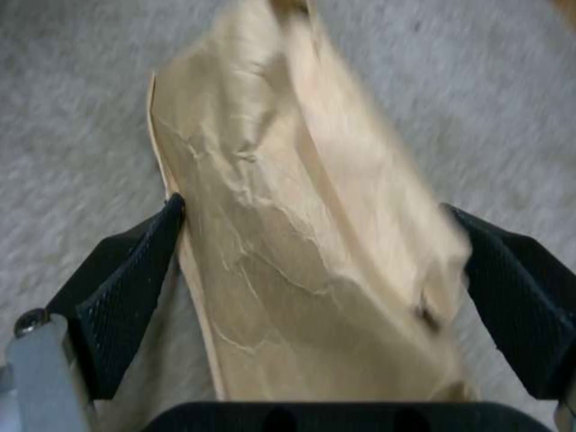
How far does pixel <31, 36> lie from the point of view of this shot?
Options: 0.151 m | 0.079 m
0.151 m
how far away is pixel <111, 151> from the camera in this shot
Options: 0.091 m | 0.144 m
0.144 m
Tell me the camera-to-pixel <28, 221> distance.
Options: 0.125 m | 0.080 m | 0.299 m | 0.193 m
0.125 m
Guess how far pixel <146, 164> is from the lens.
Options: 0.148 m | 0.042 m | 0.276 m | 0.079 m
0.148 m
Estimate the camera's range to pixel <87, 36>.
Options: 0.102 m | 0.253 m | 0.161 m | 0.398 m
0.161 m
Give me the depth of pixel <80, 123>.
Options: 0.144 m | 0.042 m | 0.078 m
0.144 m
